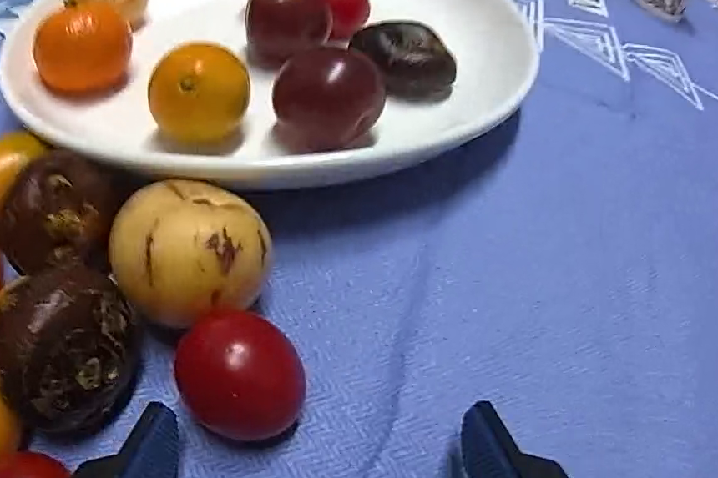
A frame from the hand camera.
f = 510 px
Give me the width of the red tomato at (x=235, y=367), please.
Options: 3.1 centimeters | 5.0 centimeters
3.1 centimeters
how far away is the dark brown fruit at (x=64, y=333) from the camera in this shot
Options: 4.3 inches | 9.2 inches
4.3 inches
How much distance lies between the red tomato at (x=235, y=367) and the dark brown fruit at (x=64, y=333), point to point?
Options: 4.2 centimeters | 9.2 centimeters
4.2 centimeters
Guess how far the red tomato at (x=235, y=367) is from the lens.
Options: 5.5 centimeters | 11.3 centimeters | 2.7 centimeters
11.3 centimeters
